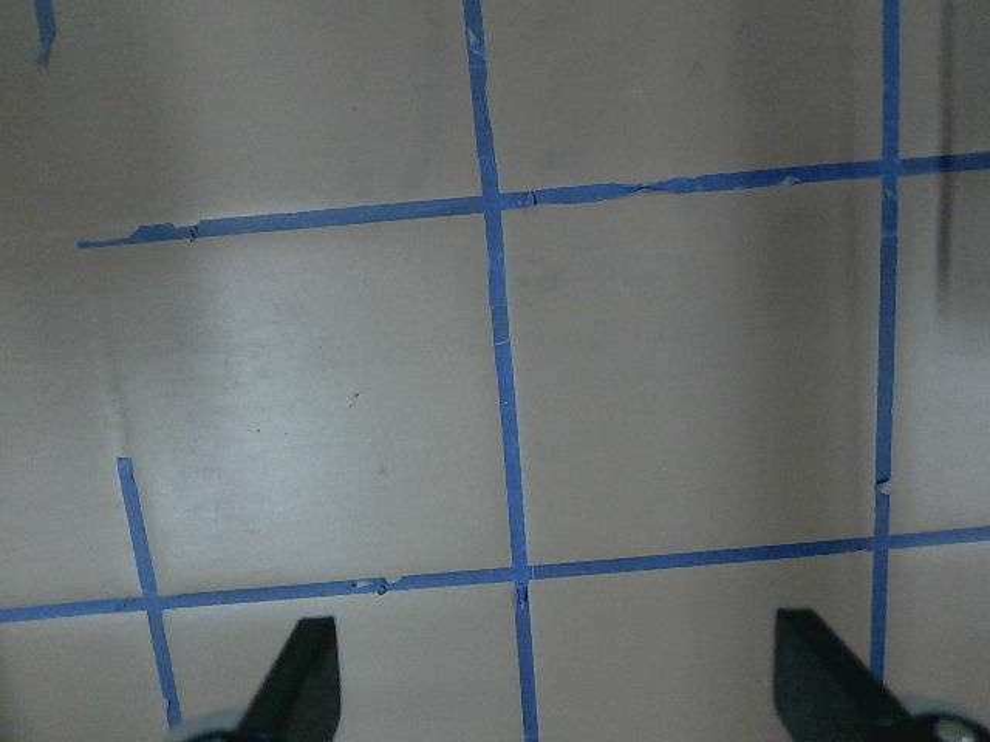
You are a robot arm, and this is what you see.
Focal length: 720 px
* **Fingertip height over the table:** 11.5 inches
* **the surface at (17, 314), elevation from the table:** 0.0 inches
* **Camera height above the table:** 17.3 inches
